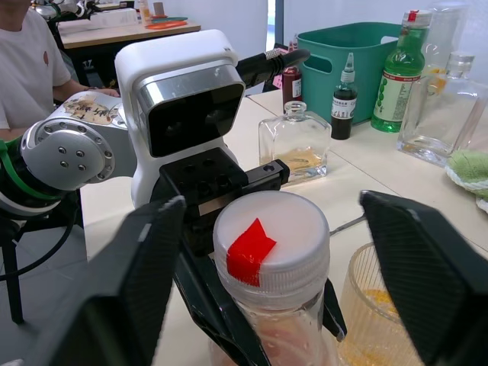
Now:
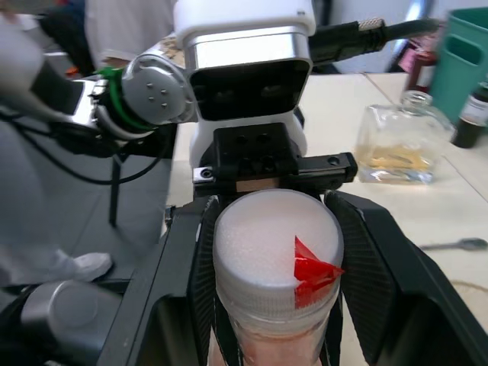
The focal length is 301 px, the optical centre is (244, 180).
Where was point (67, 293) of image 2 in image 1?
out of view
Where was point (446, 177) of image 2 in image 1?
[337, 166]
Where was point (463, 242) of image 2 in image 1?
[365, 214]
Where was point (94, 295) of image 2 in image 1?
out of view
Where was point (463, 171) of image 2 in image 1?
[347, 157]
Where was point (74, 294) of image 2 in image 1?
out of view
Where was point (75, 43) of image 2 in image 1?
out of view
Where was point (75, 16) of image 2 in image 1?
out of view
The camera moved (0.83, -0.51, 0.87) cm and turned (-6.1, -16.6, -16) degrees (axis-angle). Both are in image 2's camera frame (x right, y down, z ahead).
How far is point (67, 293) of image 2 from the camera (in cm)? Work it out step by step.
In image 1: out of view, so can't triangulate
Depth by eye ~ 35.2 cm
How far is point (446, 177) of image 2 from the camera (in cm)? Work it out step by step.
In image 1: (337, 166)
Lens distortion: small
Corrected for the turn = (337, 166) rotated by (6.1, 16.6, 16) degrees = (450, 173)
Shift in x = 450 - 446 = 4 px, too small to triangulate
Depth by eye ~ 40.2 cm
